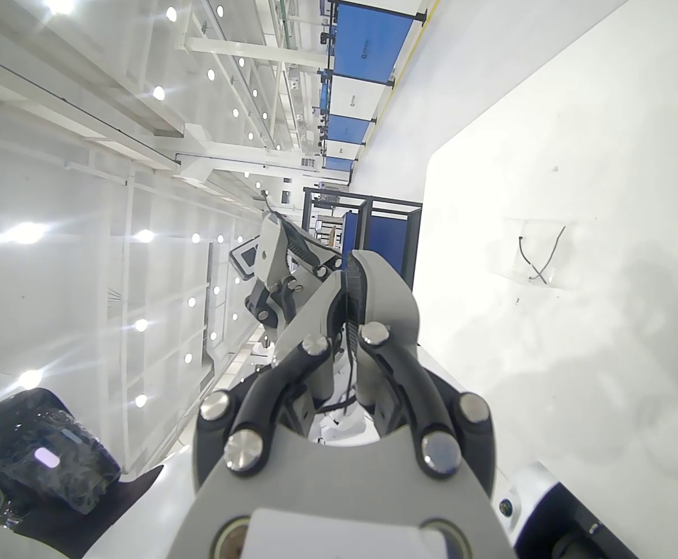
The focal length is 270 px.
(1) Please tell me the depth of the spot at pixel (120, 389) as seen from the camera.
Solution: 3.92 metres.
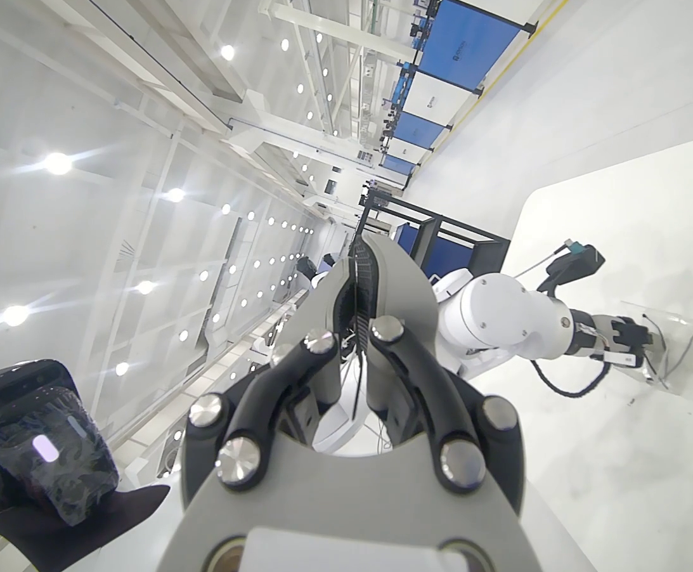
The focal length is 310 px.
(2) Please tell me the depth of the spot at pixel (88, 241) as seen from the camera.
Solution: 3.30 metres.
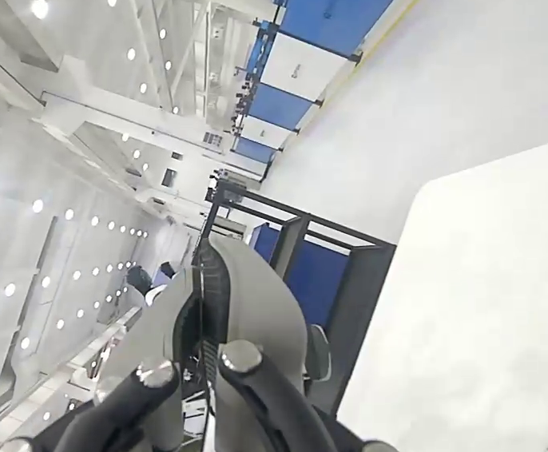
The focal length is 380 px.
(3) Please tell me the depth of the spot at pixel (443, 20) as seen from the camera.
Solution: 3.17 metres.
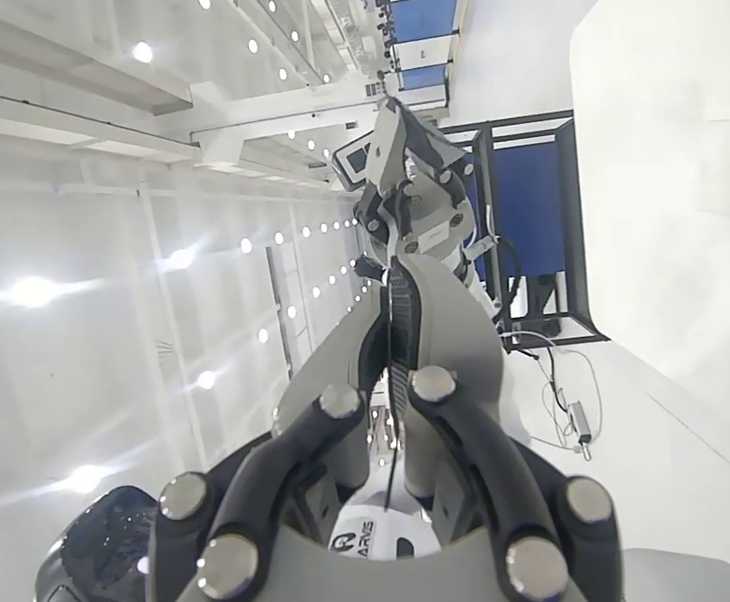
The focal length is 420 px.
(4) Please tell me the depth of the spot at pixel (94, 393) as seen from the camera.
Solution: 3.87 metres.
